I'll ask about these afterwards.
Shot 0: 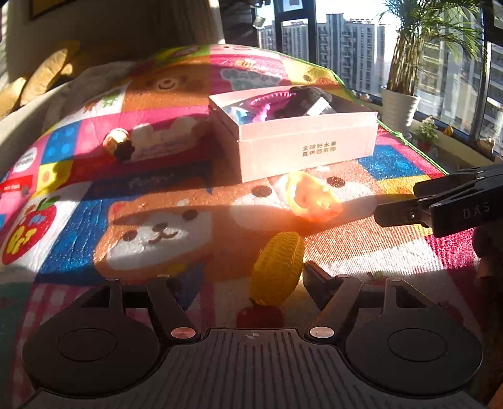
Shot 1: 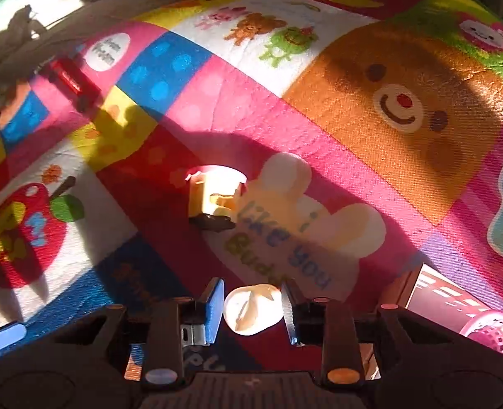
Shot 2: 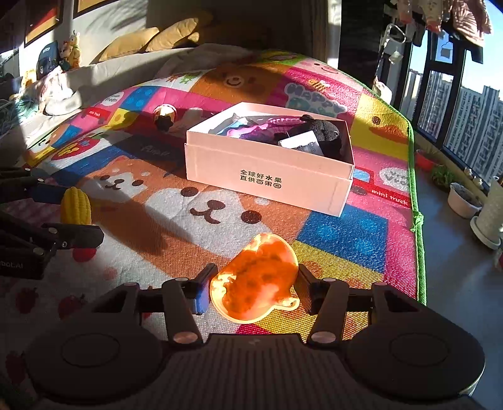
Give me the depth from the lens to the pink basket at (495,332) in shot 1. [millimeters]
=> Roughly 173 millimetres
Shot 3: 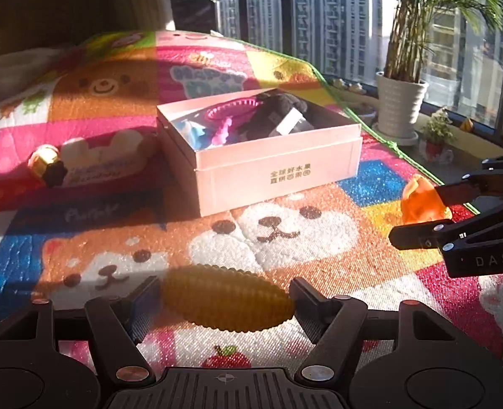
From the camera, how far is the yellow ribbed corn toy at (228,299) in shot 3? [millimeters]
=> Roughly 127 millimetres
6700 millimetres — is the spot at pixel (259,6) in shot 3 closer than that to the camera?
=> Yes
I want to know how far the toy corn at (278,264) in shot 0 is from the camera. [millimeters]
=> Roughly 126 millimetres
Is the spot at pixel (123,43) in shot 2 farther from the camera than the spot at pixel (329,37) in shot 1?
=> Yes
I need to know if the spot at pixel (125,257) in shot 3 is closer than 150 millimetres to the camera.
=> No
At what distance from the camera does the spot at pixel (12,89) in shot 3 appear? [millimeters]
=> Roughly 637 millimetres
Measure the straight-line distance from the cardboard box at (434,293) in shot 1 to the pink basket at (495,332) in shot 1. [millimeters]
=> Roughly 72 millimetres
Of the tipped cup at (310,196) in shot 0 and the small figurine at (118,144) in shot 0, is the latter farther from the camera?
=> Yes
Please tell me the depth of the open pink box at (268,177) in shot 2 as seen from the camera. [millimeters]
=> Roughly 262 millimetres
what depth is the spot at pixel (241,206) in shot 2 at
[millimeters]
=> Roughly 269 millimetres
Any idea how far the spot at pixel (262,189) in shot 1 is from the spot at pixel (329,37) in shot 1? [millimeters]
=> Roughly 181 millimetres
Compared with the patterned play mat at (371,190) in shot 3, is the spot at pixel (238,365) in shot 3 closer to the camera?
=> Yes
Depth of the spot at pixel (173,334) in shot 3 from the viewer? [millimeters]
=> Roughly 193 millimetres
